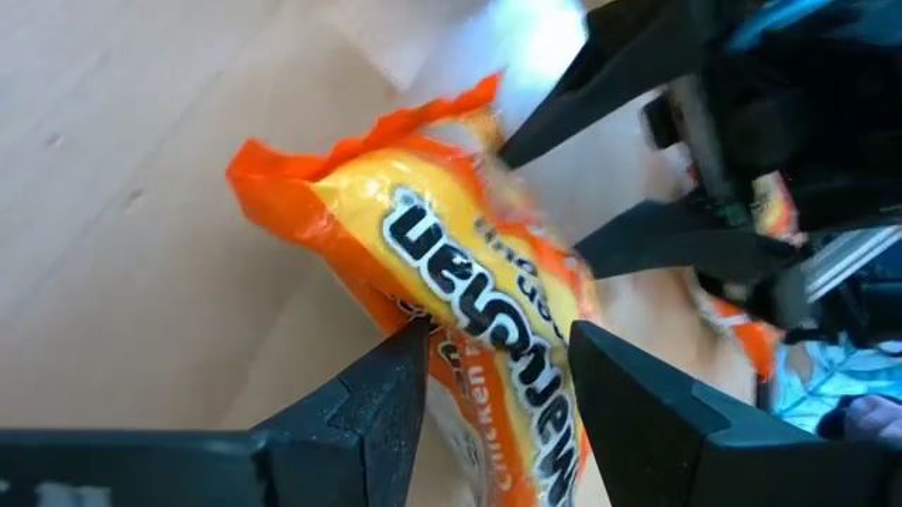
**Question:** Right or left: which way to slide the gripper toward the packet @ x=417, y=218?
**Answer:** Left

